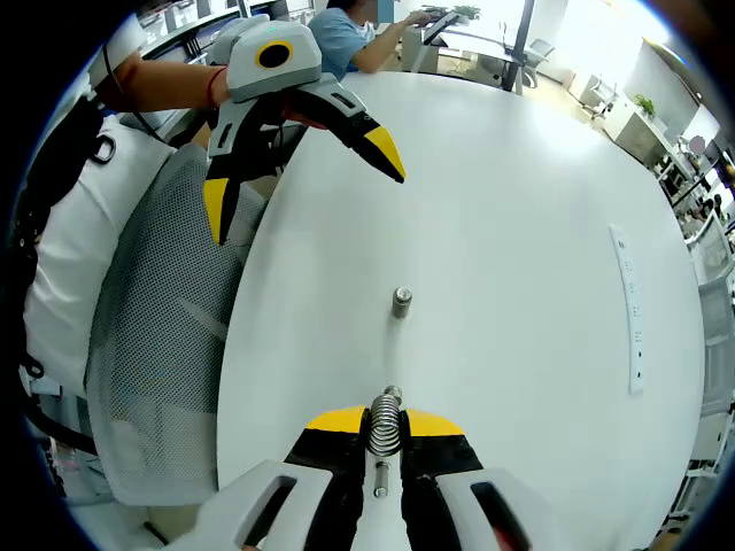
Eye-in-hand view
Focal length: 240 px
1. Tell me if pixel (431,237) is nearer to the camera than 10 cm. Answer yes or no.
No.
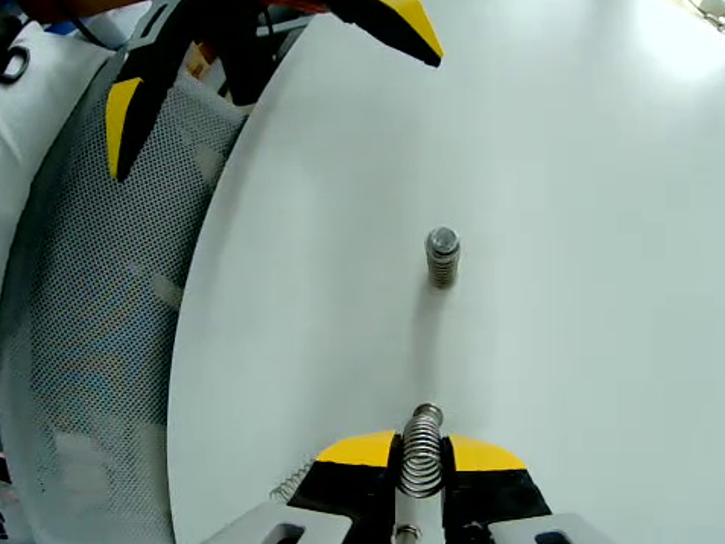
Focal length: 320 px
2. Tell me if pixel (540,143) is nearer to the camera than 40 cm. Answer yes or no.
Yes.
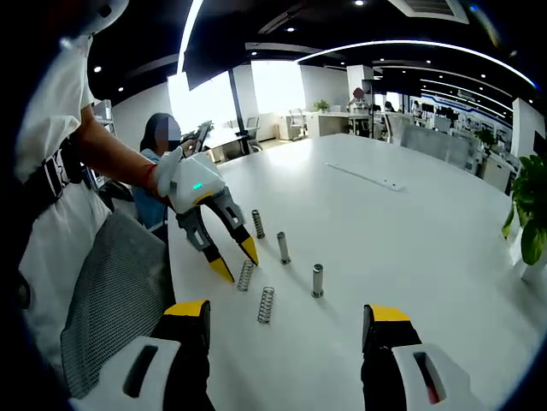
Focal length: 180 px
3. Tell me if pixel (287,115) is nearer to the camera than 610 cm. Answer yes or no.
Yes.
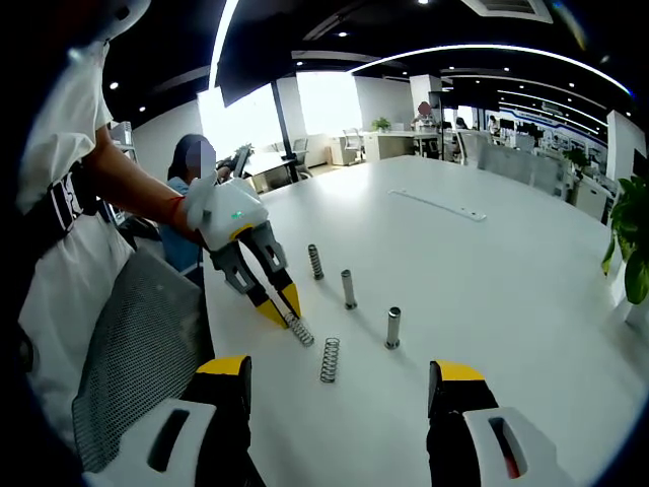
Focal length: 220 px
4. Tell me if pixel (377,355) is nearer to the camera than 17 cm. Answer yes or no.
No.
